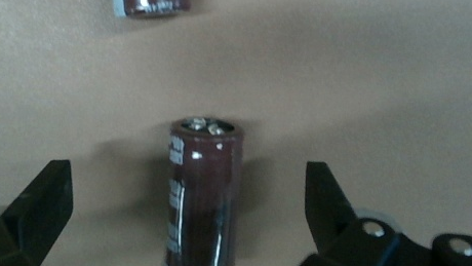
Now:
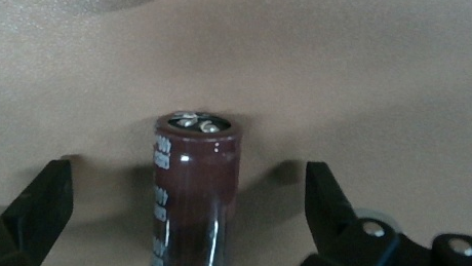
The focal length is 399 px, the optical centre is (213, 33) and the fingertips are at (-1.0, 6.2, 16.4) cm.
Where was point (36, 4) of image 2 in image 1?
[68, 25]
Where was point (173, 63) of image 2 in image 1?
[185, 75]
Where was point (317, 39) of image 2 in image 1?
[308, 54]
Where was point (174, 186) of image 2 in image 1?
[186, 179]
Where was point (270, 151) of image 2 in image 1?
[269, 152]
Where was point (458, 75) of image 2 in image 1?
[433, 86]
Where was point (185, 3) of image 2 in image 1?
[194, 24]
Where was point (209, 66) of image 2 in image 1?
[216, 77]
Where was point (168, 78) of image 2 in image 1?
[180, 88]
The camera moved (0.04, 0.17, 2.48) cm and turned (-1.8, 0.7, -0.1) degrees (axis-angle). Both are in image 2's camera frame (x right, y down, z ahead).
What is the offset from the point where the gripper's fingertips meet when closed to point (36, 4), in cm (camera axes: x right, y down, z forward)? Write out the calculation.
In image 1: (68, 25)
Lens distortion: small
Corrected for the turn = (68, 25) rotated by (1.8, -0.7, 0.1) degrees = (62, 12)
Parallax in x = 62 - 36 = 26 px
Pixels from centre = 62 - 213 = -151 px
Depth = (focal length * move right - pixels from centre * move ahead) / parallax = (399 * 0.04 - (-151) * 2.48) / 26 = (15.96 - (-374.48)) / 26 = 390.44 / 26 = 15.0 cm
Right of the camera = (x - centre x) * depth / focal length = (36 - 213) * 15.0 / 399 = -6.7 cm
Down from the camera = (y - centre y) * depth / focal length = (4 - 33) * 15.0 / 399 = -1.1 cm
Offset = (right, down, depth) - fingertips = (-6.7, -1.1, 15.0) - (-1.0, 6.2, 16.4) = (-5.7, -7.3, -1.4) cm
Between the fingers? no
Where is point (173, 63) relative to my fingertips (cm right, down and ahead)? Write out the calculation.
In image 1: (185, 75)
Lens distortion: small
Corrected for the turn = (185, 75) rotated by (1.8, -0.7, 0.1) degrees = (180, 62)
Parallax in x = 180 - 173 = 7 px, too small to triangulate
Depth ≈ 14.8 cm
Right of the camera = (x - centre x) * depth / focal length = (173 - 213) * 14.8 / 399 = -1.5 cm
Down from the camera = (y - centre y) * depth / focal length = (63 - 33) * 14.8 / 399 = 1.1 cm
Offset = (right, down, depth) - fingertips = (-1.5, 1.1, 14.8) - (-1.0, 6.2, 16.4) = (-0.5, -5.1, -1.6) cm
Between the fingers? no
